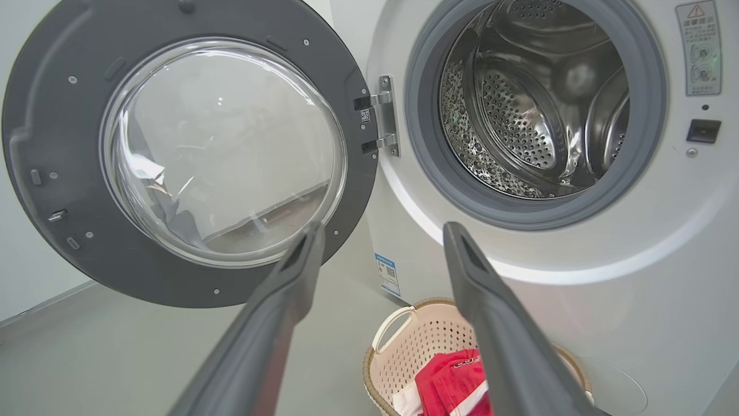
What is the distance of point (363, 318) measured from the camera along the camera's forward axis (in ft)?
2.42

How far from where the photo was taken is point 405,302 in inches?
29.90

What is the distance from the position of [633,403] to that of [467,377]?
0.753ft

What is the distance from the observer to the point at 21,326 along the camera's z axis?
2.876 feet

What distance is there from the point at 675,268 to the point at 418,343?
0.40m

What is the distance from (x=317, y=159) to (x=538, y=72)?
540 mm

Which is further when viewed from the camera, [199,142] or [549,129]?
[549,129]

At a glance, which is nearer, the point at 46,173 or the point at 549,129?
the point at 46,173

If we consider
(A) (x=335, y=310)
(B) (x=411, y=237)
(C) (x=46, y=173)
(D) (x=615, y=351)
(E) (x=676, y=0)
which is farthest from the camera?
(A) (x=335, y=310)

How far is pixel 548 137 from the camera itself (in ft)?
2.26

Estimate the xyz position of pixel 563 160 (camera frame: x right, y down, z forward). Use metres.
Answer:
(0.443, -0.108, 0.699)

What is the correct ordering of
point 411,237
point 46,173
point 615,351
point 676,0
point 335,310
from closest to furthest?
point 676,0
point 46,173
point 615,351
point 411,237
point 335,310

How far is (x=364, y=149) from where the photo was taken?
50.9 cm

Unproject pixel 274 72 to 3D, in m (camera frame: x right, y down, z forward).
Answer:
(-0.112, -0.159, 0.355)

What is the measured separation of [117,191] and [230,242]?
130 millimetres

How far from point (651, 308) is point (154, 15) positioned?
629mm

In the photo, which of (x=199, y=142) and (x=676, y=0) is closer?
(x=676, y=0)

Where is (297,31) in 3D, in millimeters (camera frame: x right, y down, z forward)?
(-90, -218, 371)

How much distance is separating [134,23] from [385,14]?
0.29 m

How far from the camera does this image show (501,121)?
730 millimetres

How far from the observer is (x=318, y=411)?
554 millimetres

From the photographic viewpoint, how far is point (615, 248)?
0.36 m

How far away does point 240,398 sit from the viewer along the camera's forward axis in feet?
0.17
